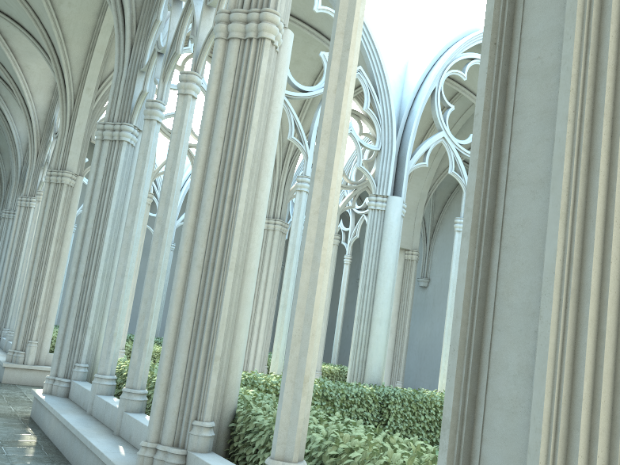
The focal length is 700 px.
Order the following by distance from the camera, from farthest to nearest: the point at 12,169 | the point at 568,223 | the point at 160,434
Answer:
the point at 12,169, the point at 160,434, the point at 568,223

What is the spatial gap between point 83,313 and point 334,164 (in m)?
6.20

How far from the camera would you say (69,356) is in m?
9.36

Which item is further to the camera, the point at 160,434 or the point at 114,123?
the point at 114,123

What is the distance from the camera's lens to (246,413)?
17.9 feet

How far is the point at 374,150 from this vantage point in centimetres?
1200

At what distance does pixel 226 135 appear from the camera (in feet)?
18.5

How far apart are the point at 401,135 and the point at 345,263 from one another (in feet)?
27.7

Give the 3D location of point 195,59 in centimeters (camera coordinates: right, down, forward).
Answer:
(-120, -183, 748)

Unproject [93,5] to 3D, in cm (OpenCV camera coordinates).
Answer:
(-408, -427, 1341)

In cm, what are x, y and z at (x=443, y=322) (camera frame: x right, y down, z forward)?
(431, 293, 2261)

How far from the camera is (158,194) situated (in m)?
23.6

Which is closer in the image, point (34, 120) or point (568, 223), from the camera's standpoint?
point (568, 223)

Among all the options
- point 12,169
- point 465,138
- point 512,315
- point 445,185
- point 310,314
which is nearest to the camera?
point 512,315

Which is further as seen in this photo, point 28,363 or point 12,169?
point 12,169

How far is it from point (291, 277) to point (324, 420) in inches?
233

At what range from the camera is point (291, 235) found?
1120cm

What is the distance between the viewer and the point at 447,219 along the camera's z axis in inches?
922

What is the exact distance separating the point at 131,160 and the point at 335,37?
241 inches

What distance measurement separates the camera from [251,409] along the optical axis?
555 cm

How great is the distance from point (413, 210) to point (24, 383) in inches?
382

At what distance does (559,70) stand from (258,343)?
44.7ft

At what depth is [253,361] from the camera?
15.5 meters
